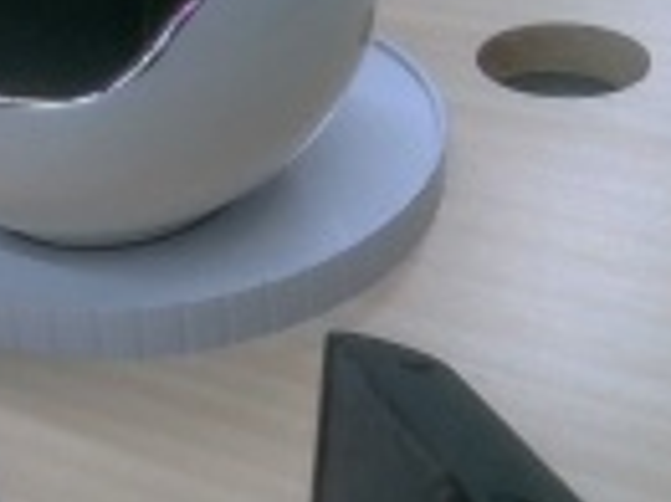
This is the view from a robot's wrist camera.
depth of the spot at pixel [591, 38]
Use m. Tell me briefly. About 0.400 meters from the camera.
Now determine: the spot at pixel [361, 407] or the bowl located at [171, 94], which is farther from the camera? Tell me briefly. The bowl located at [171, 94] is more distant.
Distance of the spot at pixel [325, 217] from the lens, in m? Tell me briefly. 0.285 meters or so.
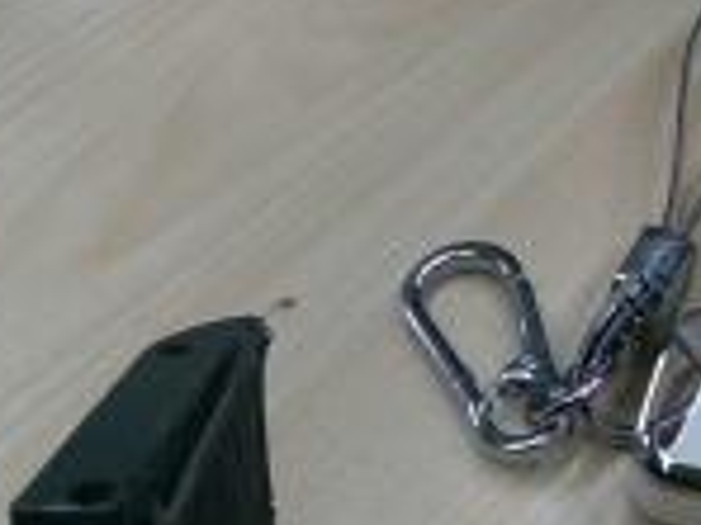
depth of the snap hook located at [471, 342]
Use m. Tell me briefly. About 0.173 meters from the camera.
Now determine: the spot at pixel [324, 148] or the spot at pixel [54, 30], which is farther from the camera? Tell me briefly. The spot at pixel [54, 30] is more distant.
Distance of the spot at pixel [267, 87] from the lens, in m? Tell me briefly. 0.227 meters or so.
